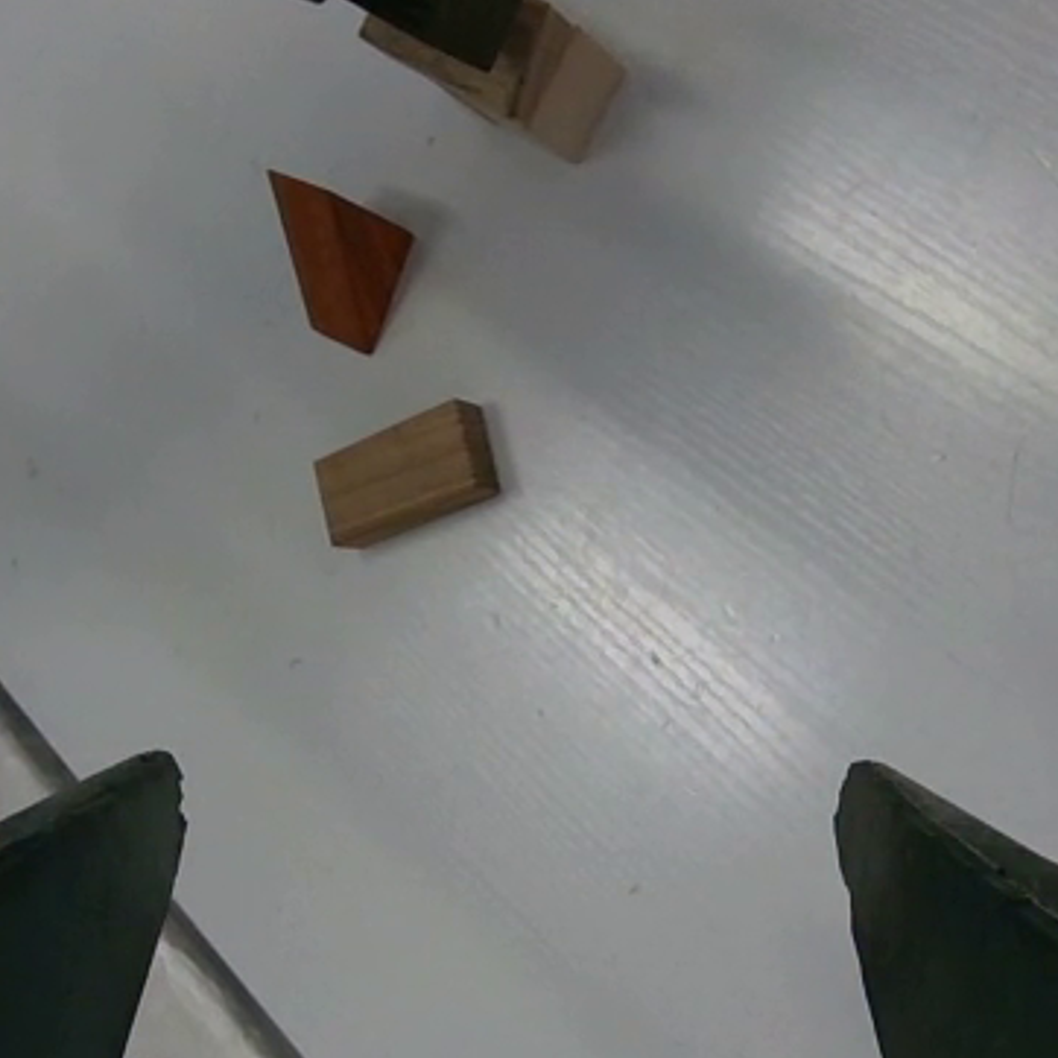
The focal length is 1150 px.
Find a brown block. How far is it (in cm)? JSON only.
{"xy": [416, 472], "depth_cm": 35.8}
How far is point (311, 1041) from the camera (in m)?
0.40
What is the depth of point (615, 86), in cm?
33.5
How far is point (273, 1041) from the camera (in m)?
0.41
